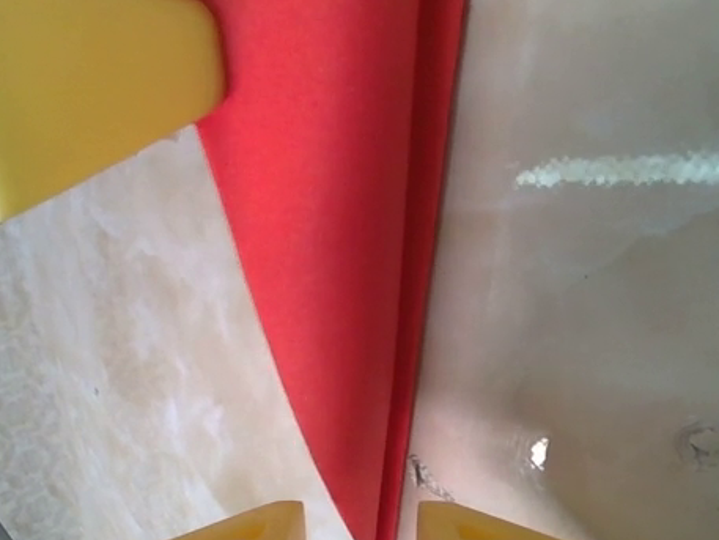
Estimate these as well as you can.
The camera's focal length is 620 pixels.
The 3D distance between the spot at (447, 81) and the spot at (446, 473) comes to 7 centimeters.
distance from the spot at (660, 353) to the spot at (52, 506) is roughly 35 centimeters
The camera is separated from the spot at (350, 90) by 9 centimeters.
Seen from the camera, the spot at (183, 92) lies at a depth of 9 centimeters.
